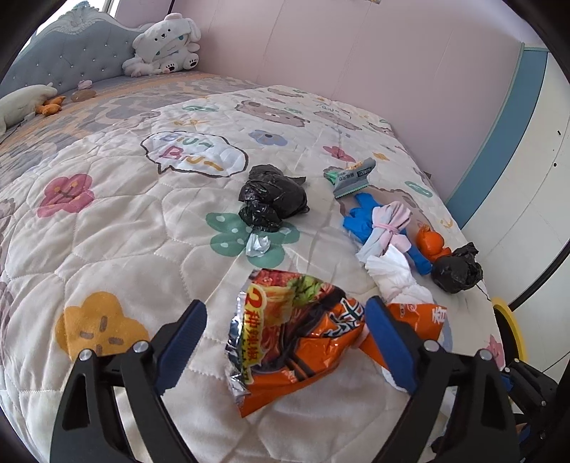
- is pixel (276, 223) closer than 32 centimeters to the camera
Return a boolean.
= true
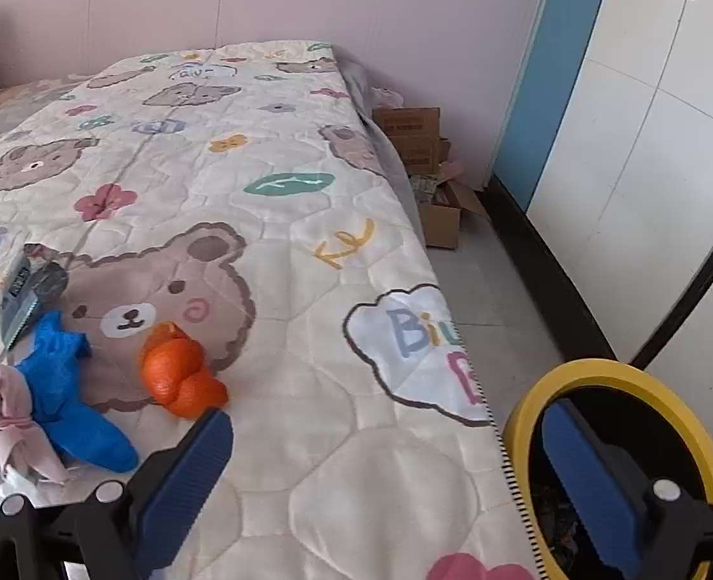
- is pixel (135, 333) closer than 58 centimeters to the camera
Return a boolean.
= true
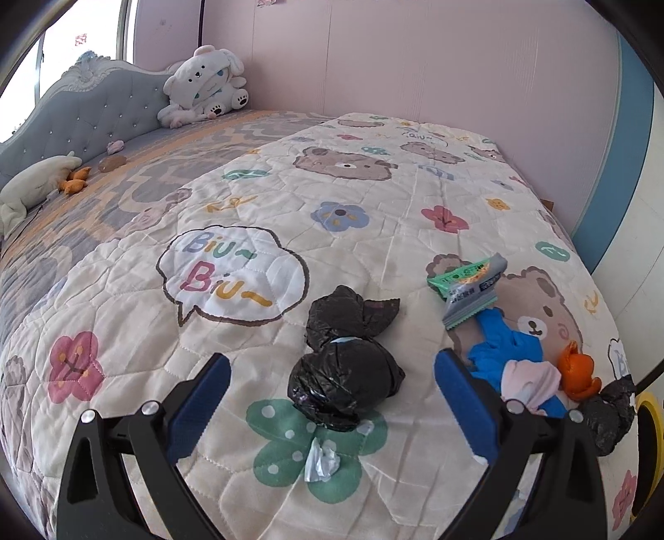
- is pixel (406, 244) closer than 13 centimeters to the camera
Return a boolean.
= false
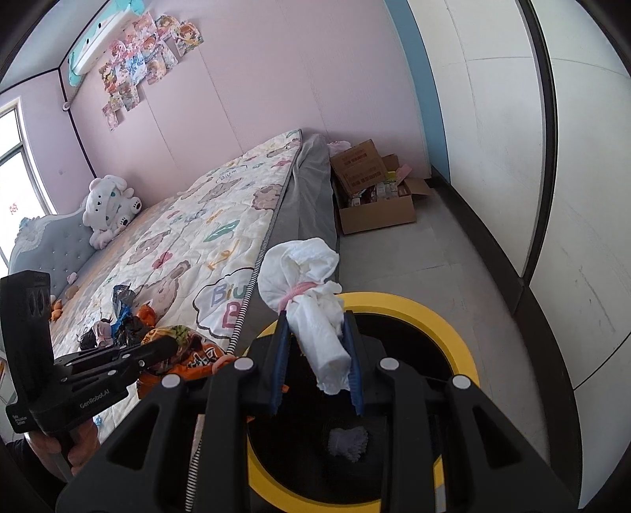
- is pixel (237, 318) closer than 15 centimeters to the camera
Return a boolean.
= false
